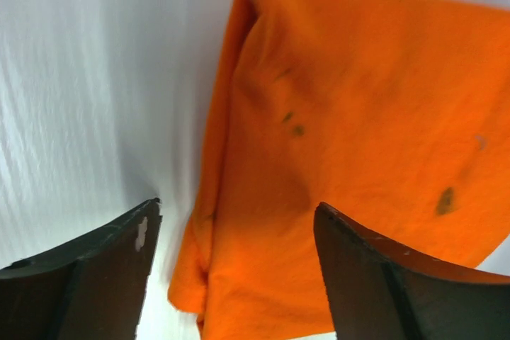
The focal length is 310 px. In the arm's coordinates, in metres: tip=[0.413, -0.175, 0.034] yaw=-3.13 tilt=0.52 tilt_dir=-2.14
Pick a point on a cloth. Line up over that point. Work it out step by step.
Cloth: at (227, 283)
Where the gripper would land: (233, 209)
Error right in the image ≈ -0.003 m
Error up in the image ≈ -0.051 m
Image right, in the arm's axes = (cos(yaw), sin(yaw)) = (cos(-3.13), sin(-3.13)) = (-1.000, -0.012)
Image up, in the arm's axes = (-sin(yaw), cos(yaw)) = (0.012, -1.000)
Move = error right × image right + error up × image up = -0.003 × (-1.000, -0.012) + (-0.051) × (0.012, -1.000) = (0.002, 0.051) m
New position = tip + move = (0.413, -0.175) + (0.002, 0.051) = (0.415, -0.124) m
Length of the move = √(0.002² + 0.051²) = 0.051 m
Lined up before moving (within 0.02 m)? 0.051 ≥ 0.02, so no
